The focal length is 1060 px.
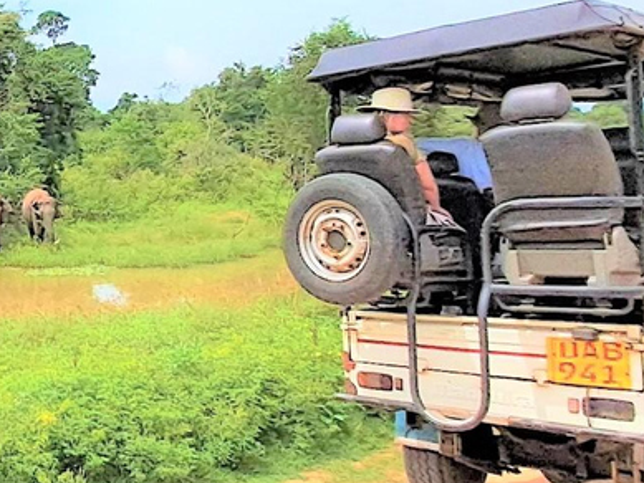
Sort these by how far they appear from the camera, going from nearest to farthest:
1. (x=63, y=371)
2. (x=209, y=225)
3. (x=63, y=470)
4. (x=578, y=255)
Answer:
1. (x=578, y=255)
2. (x=63, y=470)
3. (x=63, y=371)
4. (x=209, y=225)

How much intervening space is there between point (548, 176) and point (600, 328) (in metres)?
0.64

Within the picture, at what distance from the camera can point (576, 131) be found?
4.10 meters

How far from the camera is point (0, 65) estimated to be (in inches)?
1213

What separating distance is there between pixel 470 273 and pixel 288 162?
94.8ft

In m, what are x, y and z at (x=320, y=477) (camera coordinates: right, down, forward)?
(-0.01, 1.39, 6.40)

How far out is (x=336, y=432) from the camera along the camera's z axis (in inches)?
276

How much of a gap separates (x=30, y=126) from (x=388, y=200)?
2757 centimetres

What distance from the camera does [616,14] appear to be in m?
4.20

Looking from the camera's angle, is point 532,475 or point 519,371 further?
point 532,475

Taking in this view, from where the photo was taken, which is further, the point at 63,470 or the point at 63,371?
the point at 63,371

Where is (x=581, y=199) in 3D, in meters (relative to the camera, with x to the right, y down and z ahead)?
(1.02, -0.17, 4.15)

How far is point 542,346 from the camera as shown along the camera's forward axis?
442 cm

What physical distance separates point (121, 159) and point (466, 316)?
37.3 meters

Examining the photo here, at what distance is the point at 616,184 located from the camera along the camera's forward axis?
4212 mm

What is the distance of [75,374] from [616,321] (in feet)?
12.7

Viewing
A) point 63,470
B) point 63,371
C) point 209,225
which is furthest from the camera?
point 209,225

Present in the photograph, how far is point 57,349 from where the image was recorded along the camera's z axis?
368 inches

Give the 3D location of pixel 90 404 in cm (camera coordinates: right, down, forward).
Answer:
(-136, 95, 632)

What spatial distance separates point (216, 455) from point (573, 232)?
9.24 ft

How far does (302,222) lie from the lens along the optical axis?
189 inches

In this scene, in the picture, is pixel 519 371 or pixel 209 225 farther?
pixel 209 225

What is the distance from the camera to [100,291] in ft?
59.5
